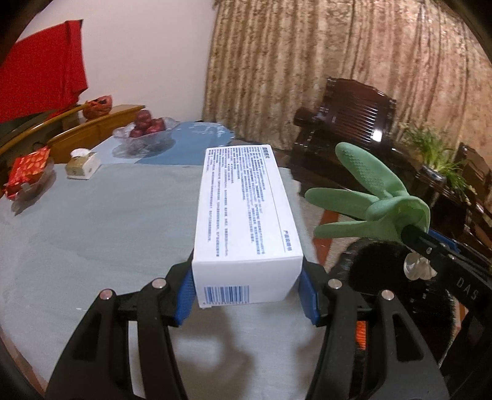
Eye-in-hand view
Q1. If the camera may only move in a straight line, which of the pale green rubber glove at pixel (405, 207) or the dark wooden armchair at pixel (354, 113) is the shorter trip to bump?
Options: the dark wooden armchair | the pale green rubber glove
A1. the pale green rubber glove

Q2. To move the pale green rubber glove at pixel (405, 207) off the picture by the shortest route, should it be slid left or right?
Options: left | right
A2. right

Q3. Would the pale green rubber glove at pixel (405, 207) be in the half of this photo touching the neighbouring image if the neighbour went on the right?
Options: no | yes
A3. yes

